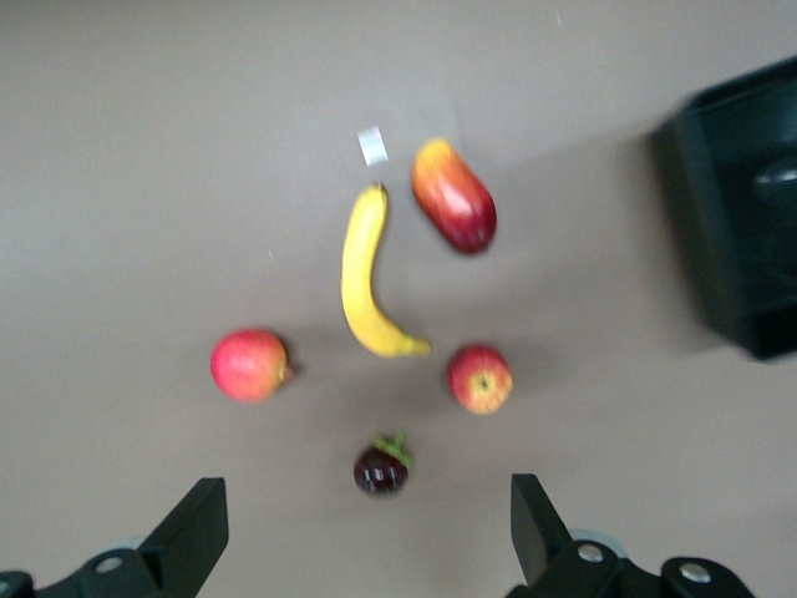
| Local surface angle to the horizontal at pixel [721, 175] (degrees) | 0° |
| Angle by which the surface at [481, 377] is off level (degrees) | 19° |
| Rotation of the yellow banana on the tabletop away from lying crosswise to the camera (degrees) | 74° |
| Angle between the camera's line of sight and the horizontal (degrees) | 79° |
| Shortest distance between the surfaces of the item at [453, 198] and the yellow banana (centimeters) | 3 centimeters |
